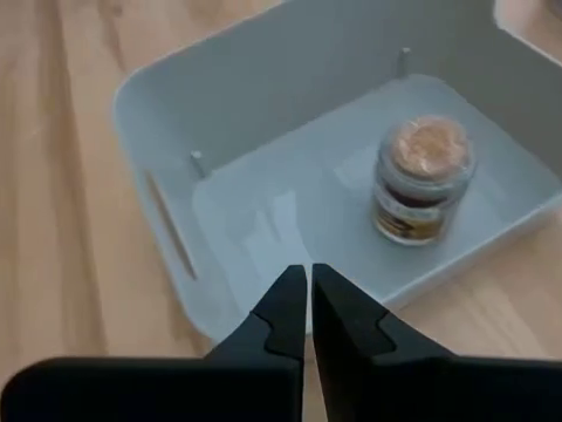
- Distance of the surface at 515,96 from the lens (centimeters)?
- ~20.5 cm
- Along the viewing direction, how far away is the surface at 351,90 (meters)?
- ~0.244 m
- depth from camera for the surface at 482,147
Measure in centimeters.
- ~21.7 cm
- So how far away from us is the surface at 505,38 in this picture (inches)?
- ~7.8 in
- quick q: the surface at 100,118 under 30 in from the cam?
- yep
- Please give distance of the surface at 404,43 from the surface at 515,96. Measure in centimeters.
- ~7.3 cm
